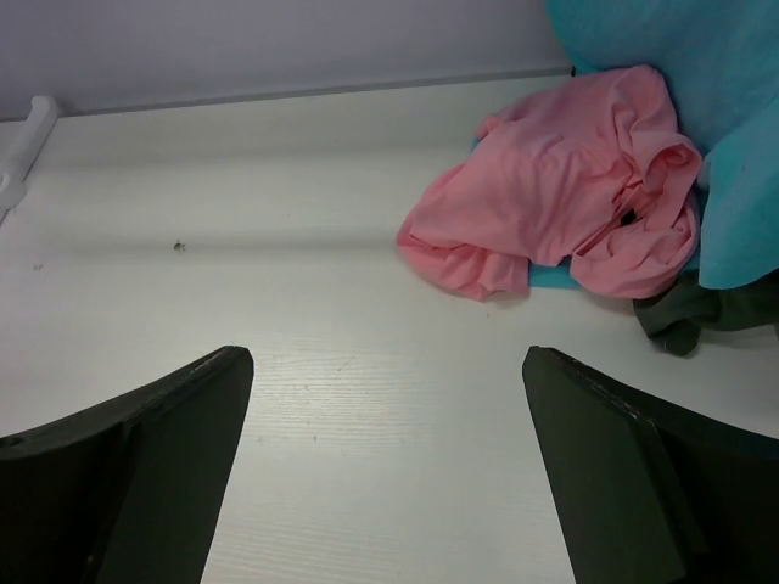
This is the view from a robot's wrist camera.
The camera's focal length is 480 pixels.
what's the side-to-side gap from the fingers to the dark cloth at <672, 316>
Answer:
Right by 23.2 cm.
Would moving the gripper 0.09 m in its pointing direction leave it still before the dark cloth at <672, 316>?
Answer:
Yes.
